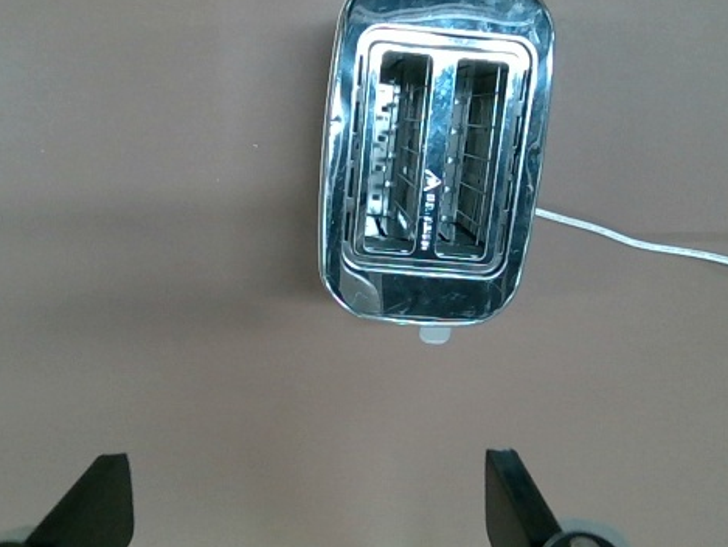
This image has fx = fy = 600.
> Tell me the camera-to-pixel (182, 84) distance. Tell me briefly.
About 56.9 centimeters.
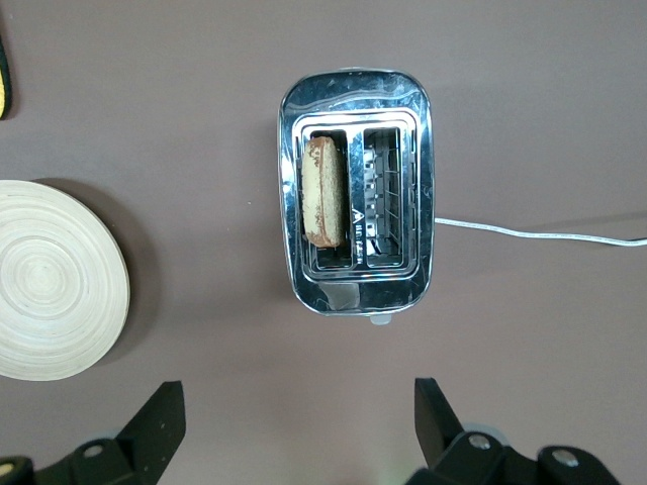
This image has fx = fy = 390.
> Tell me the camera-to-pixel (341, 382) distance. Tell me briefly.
About 63.0 centimeters.
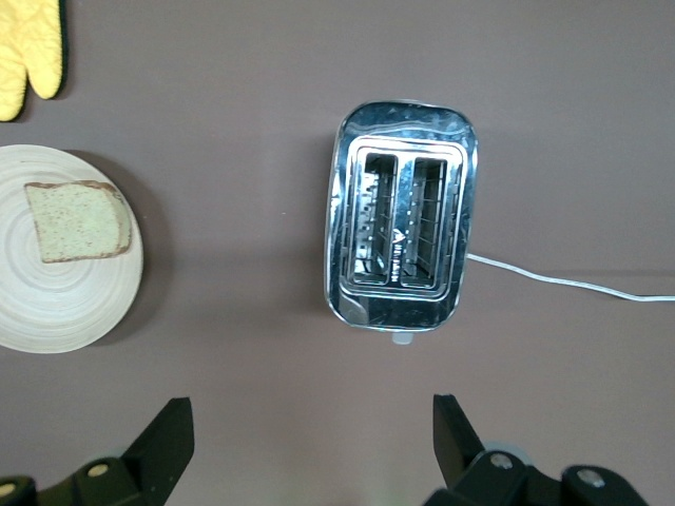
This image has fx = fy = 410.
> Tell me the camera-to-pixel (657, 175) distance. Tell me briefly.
About 60.9 centimeters.
